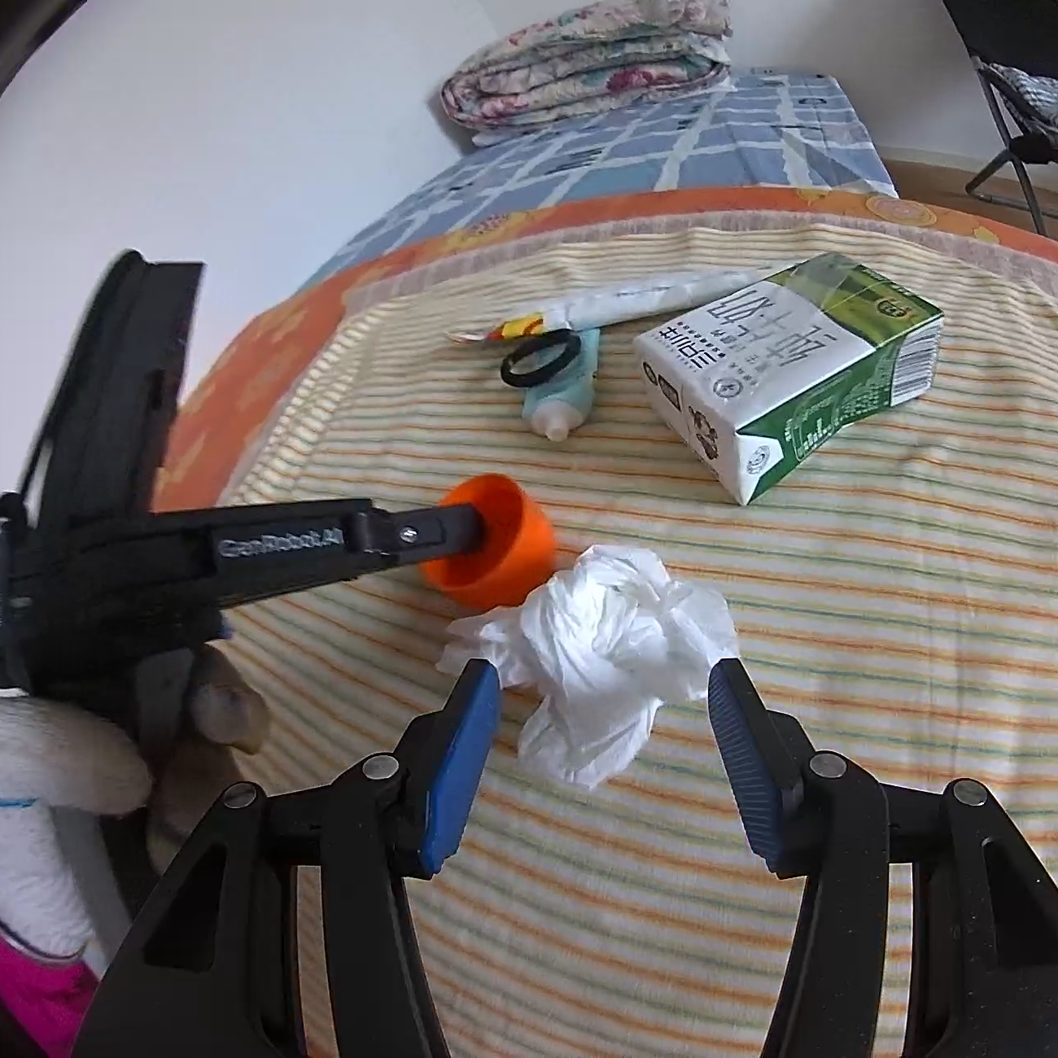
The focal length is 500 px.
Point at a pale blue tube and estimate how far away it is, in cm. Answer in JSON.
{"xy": [566, 400], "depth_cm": 20.2}
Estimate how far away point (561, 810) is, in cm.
13.5
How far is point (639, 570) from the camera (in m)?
0.14
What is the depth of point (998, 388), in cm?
16.1
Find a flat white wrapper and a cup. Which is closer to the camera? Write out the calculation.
Flat white wrapper: at (631, 298), depth ≈ 23.2 cm
Cup: at (501, 554), depth ≈ 16.6 cm
Comparison: 16.6 < 23.2
Closer to the camera: cup
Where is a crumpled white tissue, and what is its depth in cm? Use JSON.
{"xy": [607, 644], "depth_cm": 12.9}
